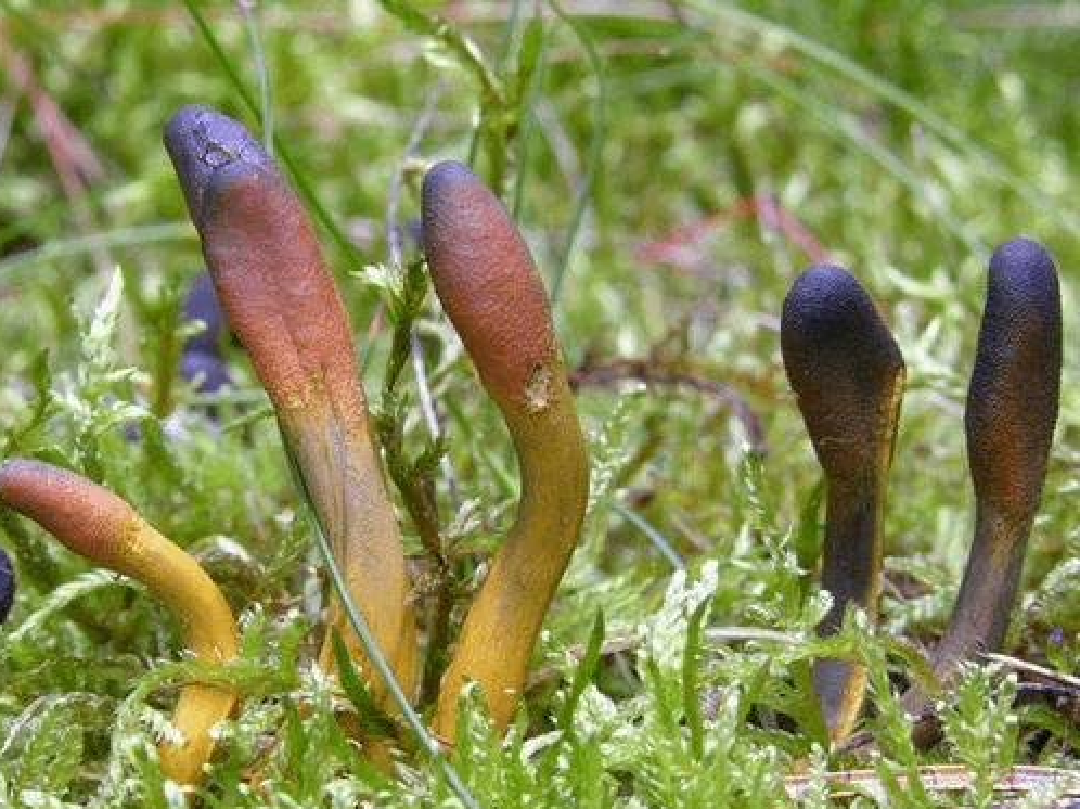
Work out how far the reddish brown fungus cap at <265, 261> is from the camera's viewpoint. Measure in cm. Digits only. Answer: 15.0
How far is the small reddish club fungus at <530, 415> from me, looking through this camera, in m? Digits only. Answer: 0.151
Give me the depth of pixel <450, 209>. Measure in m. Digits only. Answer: 0.145
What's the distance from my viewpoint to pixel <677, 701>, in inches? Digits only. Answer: 6.3
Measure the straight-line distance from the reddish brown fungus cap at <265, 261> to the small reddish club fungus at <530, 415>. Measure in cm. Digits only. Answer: 2.2
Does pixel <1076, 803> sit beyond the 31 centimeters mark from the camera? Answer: nope
